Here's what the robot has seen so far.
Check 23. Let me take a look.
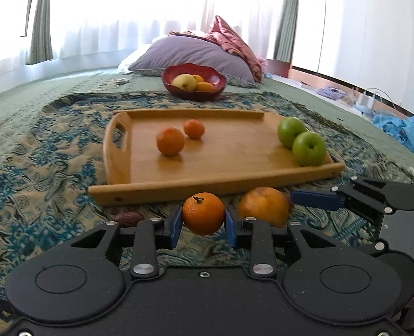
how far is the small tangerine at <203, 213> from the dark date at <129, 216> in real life Approx. 0.077 m
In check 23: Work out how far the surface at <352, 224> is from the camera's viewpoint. Approx. 0.204 m
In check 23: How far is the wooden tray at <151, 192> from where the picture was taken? Approx. 0.201 m
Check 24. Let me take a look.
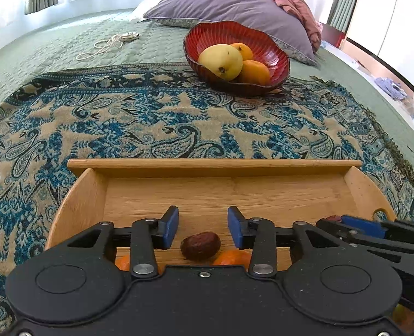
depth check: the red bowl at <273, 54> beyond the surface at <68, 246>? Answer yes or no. Yes
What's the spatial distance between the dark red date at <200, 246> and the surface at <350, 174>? Approx. 0.228 m
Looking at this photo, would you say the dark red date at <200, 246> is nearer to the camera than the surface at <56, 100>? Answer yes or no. Yes
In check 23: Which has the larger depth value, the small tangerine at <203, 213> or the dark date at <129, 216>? The dark date
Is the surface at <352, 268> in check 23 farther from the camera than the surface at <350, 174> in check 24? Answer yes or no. No
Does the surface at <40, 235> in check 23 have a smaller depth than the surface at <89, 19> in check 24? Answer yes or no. Yes
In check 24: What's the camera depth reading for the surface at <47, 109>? Approx. 0.235 m
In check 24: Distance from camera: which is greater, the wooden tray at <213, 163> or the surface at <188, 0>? The surface at <188, 0>
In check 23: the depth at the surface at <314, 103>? Approx. 0.853 m
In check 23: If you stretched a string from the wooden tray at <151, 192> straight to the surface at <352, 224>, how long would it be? Approx. 0.249 m
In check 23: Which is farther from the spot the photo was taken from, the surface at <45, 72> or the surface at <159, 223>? The surface at <45, 72>
